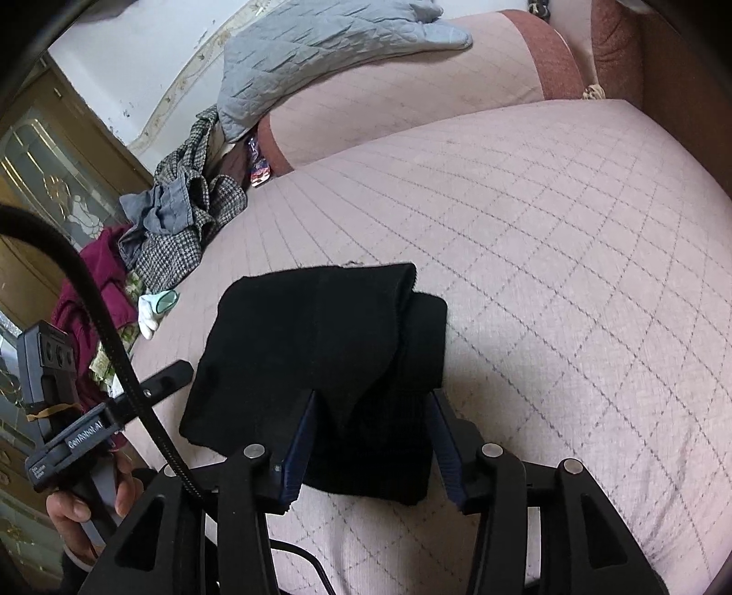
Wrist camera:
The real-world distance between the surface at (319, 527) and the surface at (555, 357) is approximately 18.3 centimeters.
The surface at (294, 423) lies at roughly 8.9 centimeters from the camera.
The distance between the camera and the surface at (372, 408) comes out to 13.6 centimeters.
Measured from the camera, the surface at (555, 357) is 13.6 centimeters away.
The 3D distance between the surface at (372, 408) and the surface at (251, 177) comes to 78.0 centimeters.
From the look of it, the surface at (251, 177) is 67.2 centimeters from the camera.
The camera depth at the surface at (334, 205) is 36.7 centimeters.
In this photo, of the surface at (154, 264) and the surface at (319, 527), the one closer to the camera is the surface at (319, 527).
